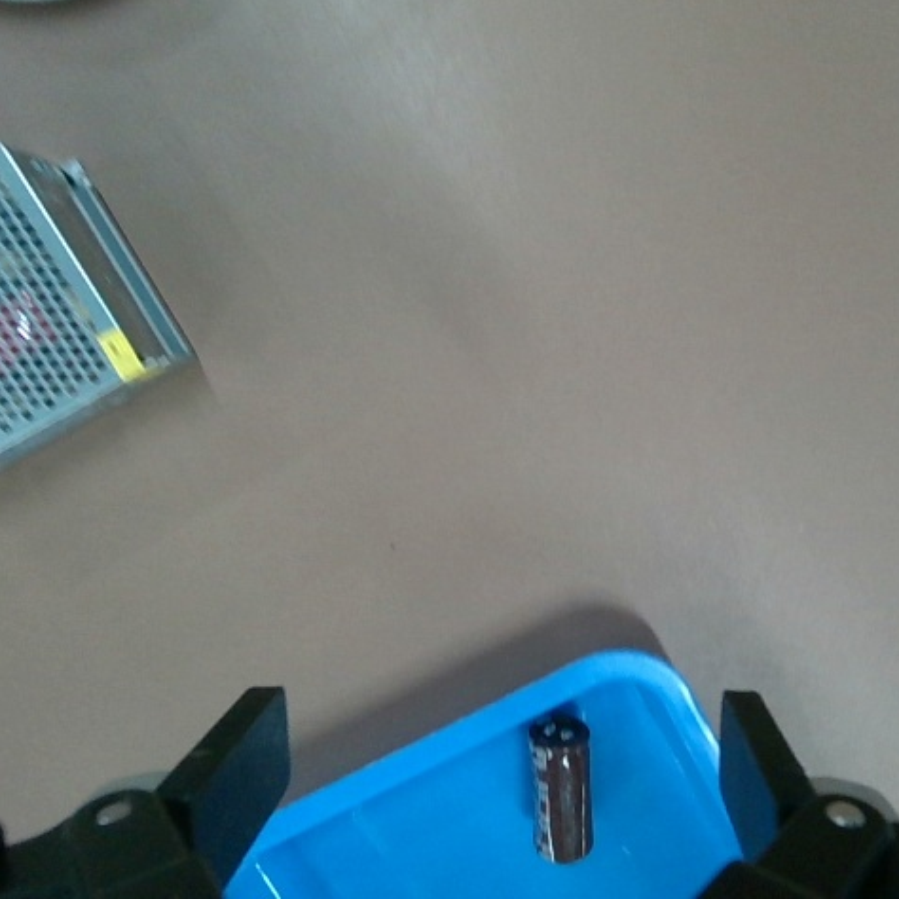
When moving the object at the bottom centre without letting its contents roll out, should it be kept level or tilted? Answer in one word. Level
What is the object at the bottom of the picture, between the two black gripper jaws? a blue plastic tray
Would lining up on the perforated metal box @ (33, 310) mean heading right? Nope.
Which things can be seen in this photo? A perforated metal box with a yellow label, a blue tray holding a small dark cylinder, and two black gripper jaws are in view on a grey-beige surface.
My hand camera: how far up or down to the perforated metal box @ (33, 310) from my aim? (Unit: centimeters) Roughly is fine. Up by 11 centimetres.
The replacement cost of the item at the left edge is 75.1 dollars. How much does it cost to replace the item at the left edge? It costs 75.1 dollars to replace.
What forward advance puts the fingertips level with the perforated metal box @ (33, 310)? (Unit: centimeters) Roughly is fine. 13 centimetres.
